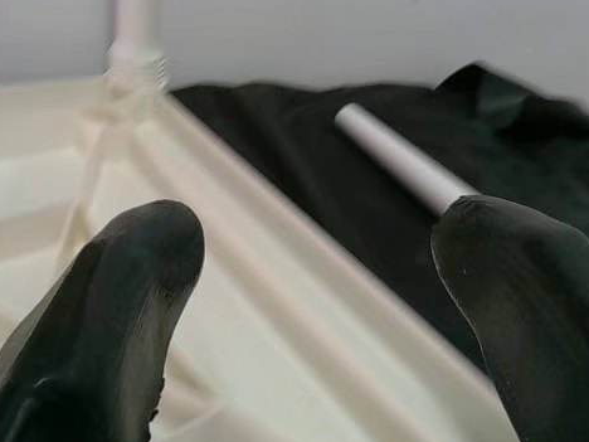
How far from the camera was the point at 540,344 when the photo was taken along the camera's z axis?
70 millimetres

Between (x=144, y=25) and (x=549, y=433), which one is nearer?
(x=549, y=433)

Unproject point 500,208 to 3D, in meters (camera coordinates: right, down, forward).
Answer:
(0.035, -0.002, 0.088)

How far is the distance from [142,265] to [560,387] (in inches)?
2.29

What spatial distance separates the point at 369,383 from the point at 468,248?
0.693 ft

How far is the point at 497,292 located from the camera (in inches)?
3.18

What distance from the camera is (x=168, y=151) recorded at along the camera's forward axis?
41.2cm

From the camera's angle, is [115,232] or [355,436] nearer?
[115,232]

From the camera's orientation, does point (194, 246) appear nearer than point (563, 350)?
No

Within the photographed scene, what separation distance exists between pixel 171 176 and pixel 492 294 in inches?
13.37

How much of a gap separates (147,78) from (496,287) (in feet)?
1.331

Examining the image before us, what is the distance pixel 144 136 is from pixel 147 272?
1.242 ft

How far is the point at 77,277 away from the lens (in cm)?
6.7

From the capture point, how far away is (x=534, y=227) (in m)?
0.077

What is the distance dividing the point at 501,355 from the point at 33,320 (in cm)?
6.8

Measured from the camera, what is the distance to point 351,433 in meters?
0.265

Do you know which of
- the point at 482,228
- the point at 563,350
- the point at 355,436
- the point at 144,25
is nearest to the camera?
the point at 563,350

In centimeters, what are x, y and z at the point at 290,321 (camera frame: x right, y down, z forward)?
(-0.3, 6.0, 31.0)

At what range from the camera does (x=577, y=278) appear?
0.067m

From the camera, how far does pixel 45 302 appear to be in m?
0.066

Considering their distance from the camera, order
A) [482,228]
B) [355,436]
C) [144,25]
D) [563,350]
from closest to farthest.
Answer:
[563,350]
[482,228]
[355,436]
[144,25]

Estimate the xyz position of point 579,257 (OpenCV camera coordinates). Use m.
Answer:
(0.039, 0.005, 0.070)

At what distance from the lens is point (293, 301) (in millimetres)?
319
